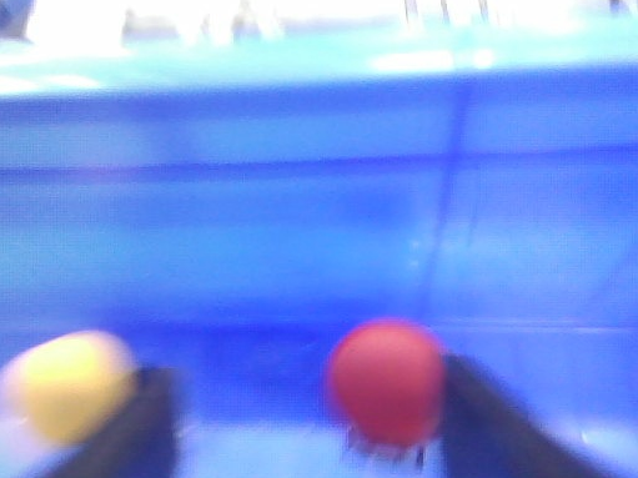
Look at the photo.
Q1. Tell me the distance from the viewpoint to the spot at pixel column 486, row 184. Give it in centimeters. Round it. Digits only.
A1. 16

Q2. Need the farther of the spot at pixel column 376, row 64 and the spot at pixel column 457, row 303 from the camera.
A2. spot at pixel column 457, row 303

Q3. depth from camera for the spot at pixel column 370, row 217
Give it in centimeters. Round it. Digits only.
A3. 18

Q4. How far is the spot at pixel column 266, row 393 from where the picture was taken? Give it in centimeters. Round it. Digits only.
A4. 25

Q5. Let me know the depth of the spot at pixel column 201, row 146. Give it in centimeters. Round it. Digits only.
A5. 15

